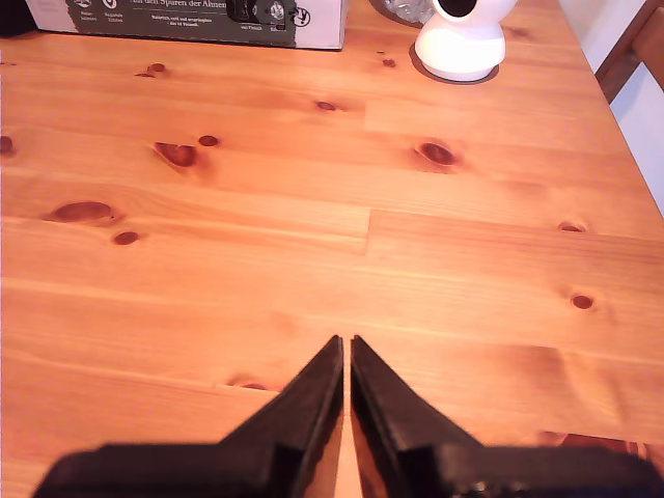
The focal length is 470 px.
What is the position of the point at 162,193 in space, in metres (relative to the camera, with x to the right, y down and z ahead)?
(-0.122, -0.040, 0.326)

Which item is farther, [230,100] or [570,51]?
[570,51]

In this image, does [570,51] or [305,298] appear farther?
[570,51]

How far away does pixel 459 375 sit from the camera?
9.49 inches

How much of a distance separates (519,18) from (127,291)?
528 mm

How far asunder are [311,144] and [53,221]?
0.187 meters

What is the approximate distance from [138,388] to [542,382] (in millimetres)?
201

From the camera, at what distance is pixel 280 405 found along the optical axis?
3.57 inches

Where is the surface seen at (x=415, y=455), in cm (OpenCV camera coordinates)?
(1.0, 2.7, 6.3)

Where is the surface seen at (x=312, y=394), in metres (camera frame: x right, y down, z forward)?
(-0.005, 0.029, 0.095)

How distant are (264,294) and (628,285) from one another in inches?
8.60

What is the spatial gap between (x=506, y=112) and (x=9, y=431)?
1.350 feet

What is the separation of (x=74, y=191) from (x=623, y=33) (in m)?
0.646

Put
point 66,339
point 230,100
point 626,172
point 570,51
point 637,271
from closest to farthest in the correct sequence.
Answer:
point 66,339
point 637,271
point 626,172
point 230,100
point 570,51

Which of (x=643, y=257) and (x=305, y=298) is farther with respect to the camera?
(x=643, y=257)

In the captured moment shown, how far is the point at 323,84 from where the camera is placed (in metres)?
0.434

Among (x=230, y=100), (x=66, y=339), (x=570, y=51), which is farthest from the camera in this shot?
(x=570, y=51)

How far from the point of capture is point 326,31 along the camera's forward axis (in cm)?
46.4

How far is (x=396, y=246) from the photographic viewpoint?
0.986 ft

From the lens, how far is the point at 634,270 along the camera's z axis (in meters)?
0.294

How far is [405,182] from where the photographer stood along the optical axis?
344 mm

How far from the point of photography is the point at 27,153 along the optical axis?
1.145 feet

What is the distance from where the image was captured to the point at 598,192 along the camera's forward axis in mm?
343
